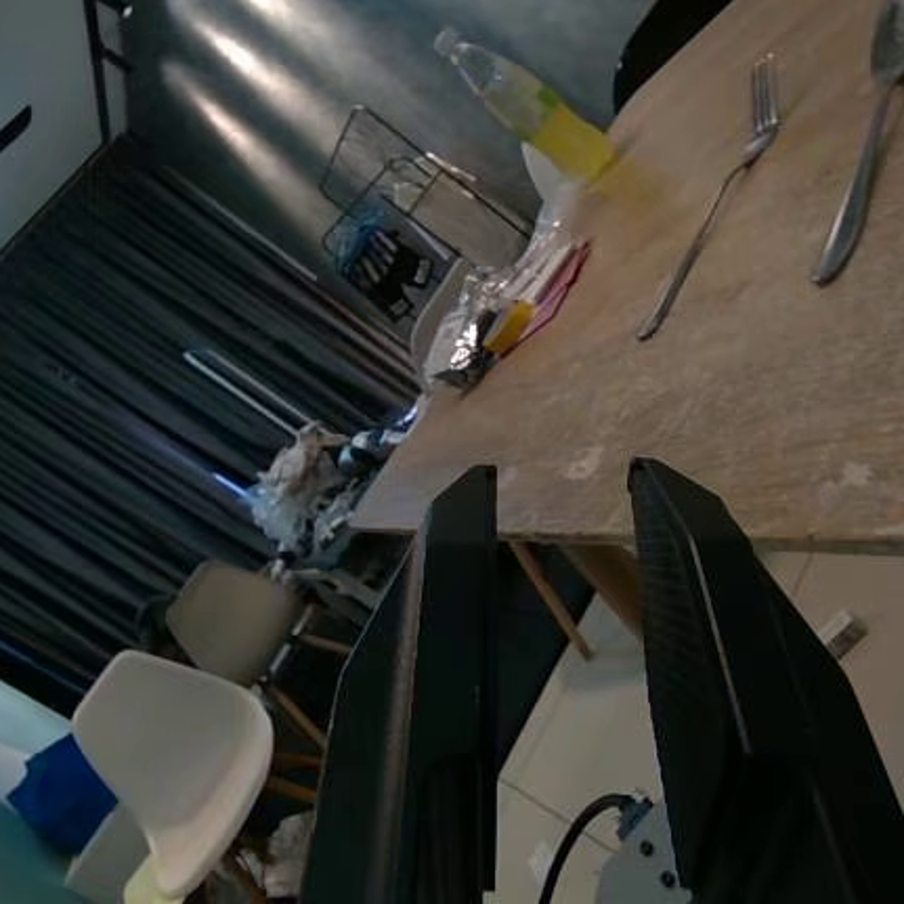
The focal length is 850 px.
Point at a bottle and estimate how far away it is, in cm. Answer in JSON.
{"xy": [519, 97], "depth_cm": 87.9}
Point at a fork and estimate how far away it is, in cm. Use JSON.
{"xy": [760, 139], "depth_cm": 50.7}
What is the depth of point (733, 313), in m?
0.377
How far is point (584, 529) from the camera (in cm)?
37.2
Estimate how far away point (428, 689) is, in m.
0.068
